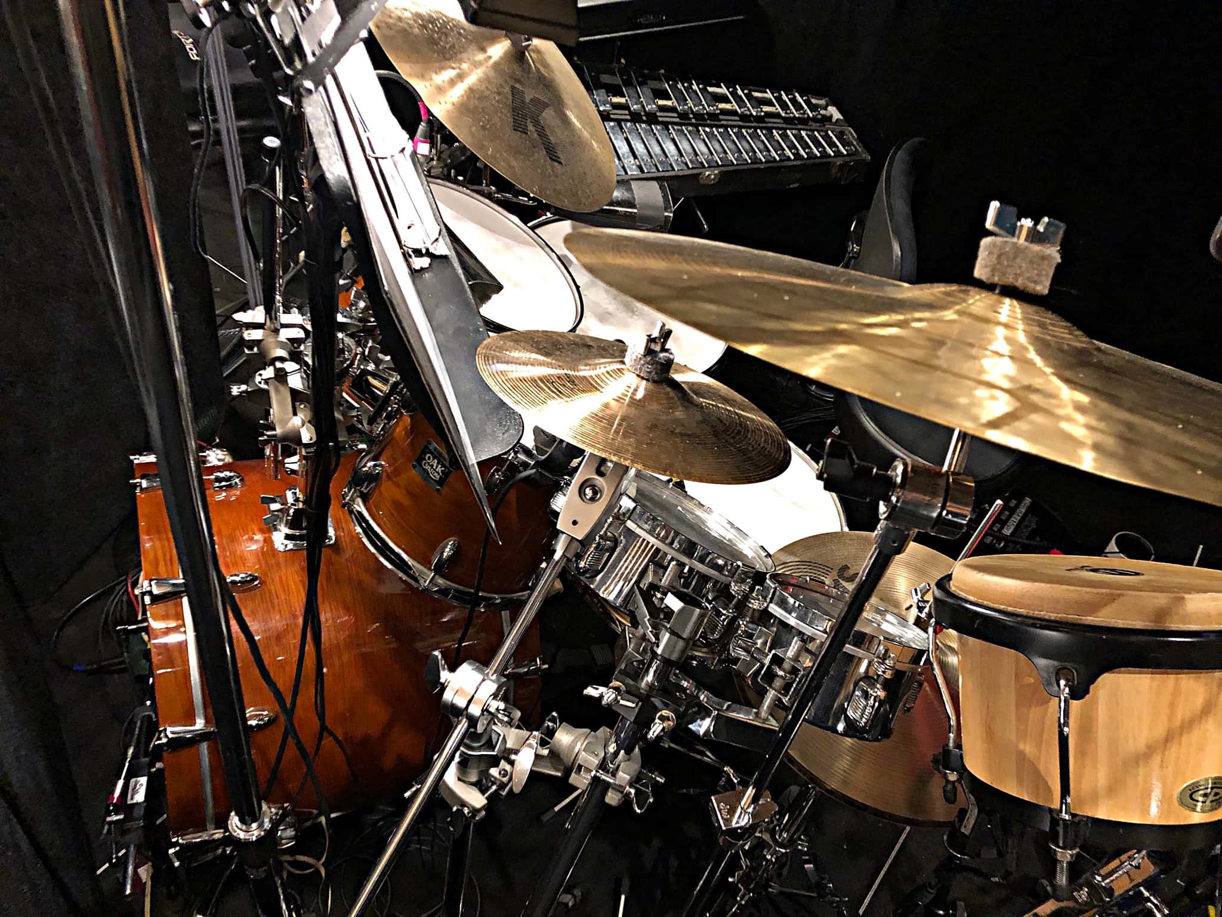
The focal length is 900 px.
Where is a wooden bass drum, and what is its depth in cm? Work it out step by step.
Location: (352, 653)
Edge pixels: (139, 532), (433, 737)
Apparent span = √((433 - 139)² + (737 - 532)²) = 358 px
Actual span ≈ 40.1 cm
Distance from the camera = focal length × actual span / apparent span = 900 × 40.1 / 358 = 100.8 cm
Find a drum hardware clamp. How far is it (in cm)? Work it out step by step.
Location: (180, 587)
Edge pixels: (136, 592), (262, 579)
Apparent span = √((262 - 136)² + (592 - 579)²) = 127 px
Actual span ≈ 13.2 cm
Distance from the camera = focal length × actual span / apparent span = 900 × 13.2 / 127 = 93.5 cm
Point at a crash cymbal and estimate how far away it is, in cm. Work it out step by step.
Location: (632, 408)
Edge pixels: (475, 353), (788, 464)
Apparent span = √((788 - 475)² + (464 - 353)²) = 332 px
Actual span ≈ 30.3 cm
Distance from the camera = focal length × actual span / apparent span = 900 × 30.3 / 332 = 82.1 cm
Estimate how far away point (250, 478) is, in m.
1.07
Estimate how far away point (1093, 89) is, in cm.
139.8
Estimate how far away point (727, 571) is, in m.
0.85
